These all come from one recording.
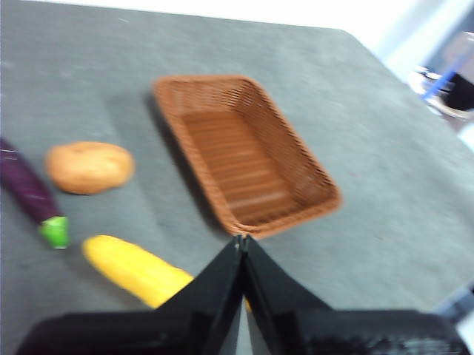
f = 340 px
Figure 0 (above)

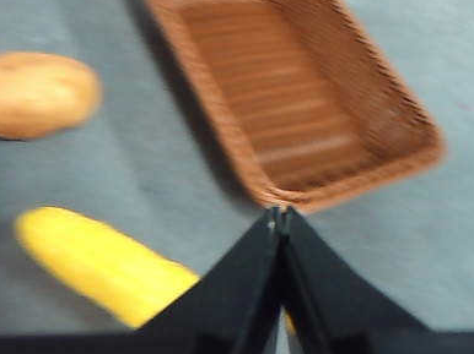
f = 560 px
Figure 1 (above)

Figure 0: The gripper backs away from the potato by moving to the right.
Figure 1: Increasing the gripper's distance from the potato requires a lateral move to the right.
